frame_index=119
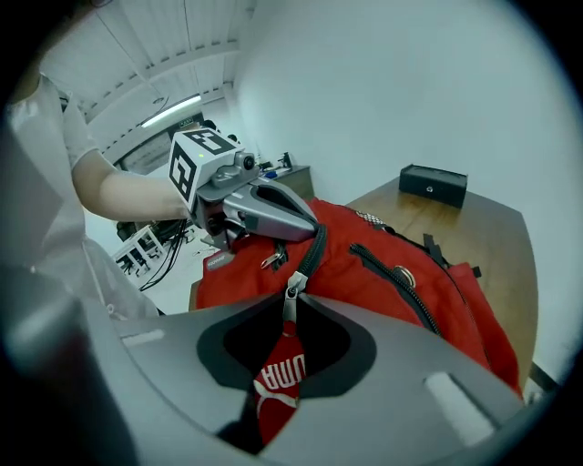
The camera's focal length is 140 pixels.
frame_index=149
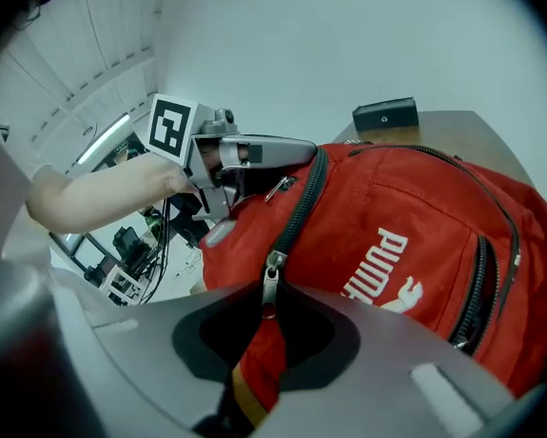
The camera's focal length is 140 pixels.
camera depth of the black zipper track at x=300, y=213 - 0.122 m
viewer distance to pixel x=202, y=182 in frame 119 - 0.123 m
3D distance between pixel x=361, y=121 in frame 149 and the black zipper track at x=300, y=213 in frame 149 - 0.576 m
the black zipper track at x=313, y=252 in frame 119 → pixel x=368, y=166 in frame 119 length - 0.862 m
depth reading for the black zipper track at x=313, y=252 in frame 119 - 0.134 m
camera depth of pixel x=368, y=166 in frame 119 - 0.746 m
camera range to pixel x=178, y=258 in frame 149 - 2.081 m
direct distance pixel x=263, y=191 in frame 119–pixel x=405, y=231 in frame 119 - 0.339 m
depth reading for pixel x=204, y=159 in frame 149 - 0.126 m
